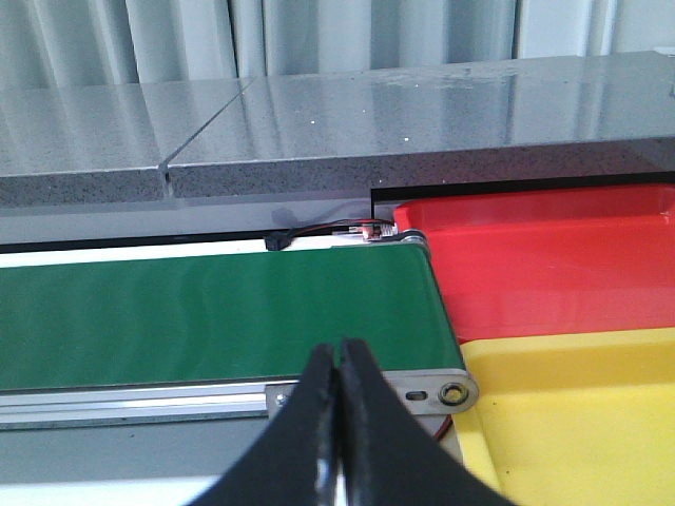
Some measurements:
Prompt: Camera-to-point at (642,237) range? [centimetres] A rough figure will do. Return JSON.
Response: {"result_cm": 53}

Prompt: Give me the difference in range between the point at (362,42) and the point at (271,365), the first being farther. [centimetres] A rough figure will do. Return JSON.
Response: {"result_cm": 79}

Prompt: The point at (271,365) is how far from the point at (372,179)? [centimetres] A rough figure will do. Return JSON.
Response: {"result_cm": 30}

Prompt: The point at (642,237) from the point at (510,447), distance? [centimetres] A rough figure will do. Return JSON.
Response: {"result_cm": 34}

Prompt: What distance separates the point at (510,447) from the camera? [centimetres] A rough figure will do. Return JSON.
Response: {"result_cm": 30}

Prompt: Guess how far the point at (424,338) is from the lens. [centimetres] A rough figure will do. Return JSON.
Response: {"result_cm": 30}

